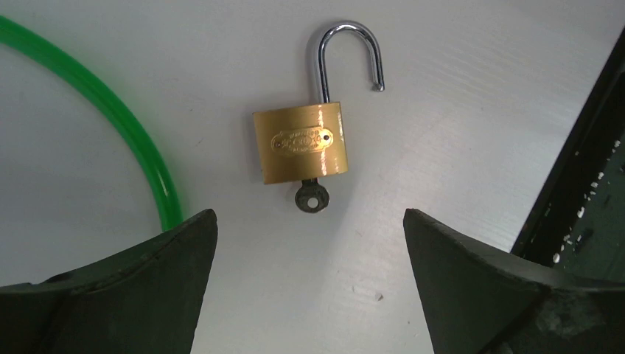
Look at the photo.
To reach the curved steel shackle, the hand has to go right.
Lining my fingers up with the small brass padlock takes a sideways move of 6 millimeters left.
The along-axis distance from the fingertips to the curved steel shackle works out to 95 millimeters.
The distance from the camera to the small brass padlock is 167 millimeters.
